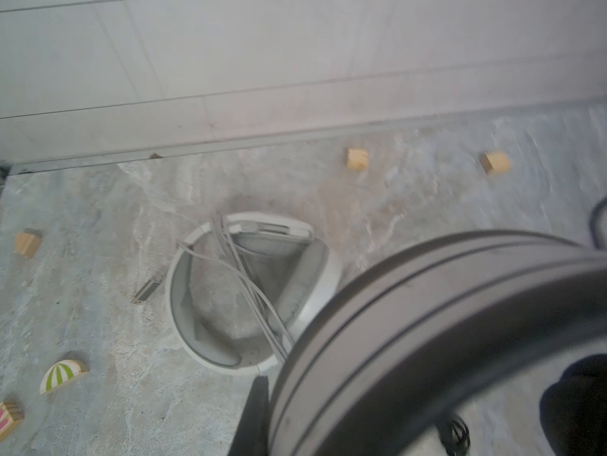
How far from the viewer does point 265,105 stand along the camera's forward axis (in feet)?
1.454

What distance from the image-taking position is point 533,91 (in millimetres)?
548

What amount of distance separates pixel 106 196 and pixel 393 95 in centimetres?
51.8

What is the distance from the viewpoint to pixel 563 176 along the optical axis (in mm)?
480

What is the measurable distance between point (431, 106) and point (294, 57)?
28.6 centimetres

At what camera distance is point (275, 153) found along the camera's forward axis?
1.479 ft

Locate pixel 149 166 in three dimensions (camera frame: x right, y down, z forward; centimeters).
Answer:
(-27.0, -10.0, 41.7)

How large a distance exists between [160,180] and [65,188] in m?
0.160

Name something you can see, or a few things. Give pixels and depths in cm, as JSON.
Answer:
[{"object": "white headset", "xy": [323, 271], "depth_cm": 26.4}]

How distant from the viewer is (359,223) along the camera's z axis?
40.8 centimetres

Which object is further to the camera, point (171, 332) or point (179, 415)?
point (171, 332)

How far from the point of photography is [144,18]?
30.3cm

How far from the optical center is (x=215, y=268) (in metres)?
0.355

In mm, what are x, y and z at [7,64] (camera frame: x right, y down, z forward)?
(-390, -203, 296)

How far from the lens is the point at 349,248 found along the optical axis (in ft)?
1.275

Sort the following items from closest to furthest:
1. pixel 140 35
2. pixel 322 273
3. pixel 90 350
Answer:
pixel 322 273 → pixel 90 350 → pixel 140 35

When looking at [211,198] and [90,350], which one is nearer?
[90,350]

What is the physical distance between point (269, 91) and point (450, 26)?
10.54 inches
